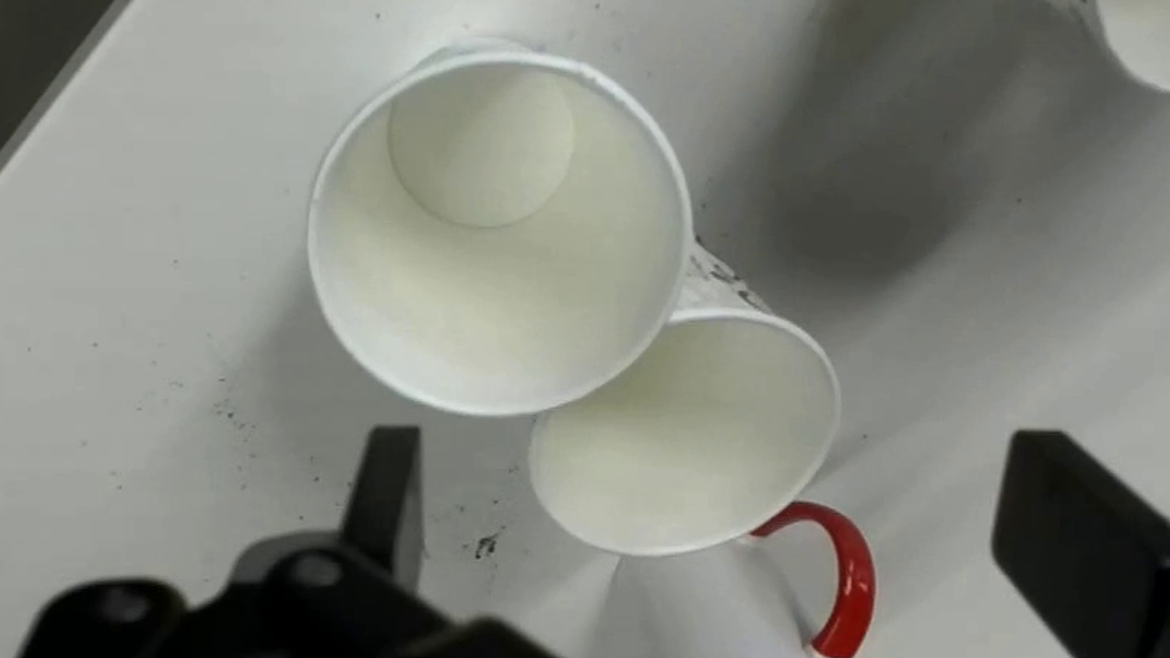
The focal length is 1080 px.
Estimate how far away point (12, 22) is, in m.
1.131
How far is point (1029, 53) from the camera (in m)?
0.370
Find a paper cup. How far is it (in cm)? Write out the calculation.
Pixel: (676, 456)
Edges: (591, 542), (789, 322)
Size in pixels = sqrt((789 - 591)^2 + (542 - 322)^2) = 296 px
True size ≈ 8.6 cm
Depth = focal length * true size / size in pixels = 1080 * 8.6 / 296 = 31.4 cm
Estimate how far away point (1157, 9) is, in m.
0.274
